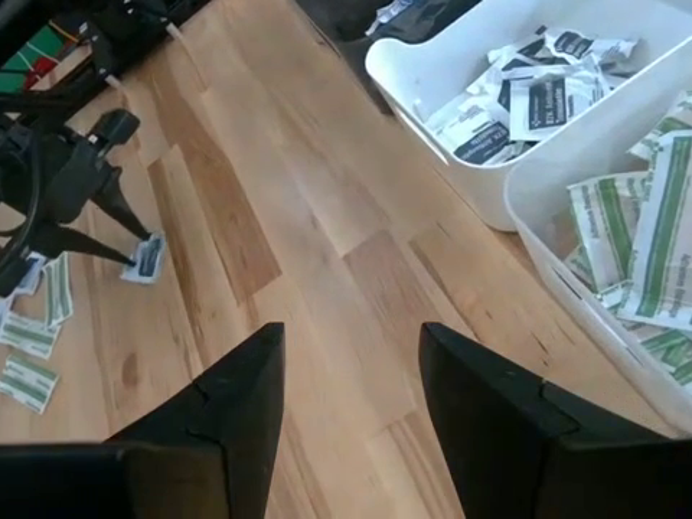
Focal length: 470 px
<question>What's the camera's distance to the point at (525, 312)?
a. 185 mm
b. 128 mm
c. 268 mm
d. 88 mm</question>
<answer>c. 268 mm</answer>
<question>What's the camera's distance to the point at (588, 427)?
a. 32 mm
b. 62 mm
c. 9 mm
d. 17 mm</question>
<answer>b. 62 mm</answer>
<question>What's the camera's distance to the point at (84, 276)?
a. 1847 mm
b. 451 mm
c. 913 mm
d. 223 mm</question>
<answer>b. 451 mm</answer>
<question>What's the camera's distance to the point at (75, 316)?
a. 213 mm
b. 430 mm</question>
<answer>b. 430 mm</answer>
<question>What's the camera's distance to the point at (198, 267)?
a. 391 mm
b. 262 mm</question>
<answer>a. 391 mm</answer>
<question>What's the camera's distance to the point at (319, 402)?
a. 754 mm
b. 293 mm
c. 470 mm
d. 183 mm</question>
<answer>b. 293 mm</answer>
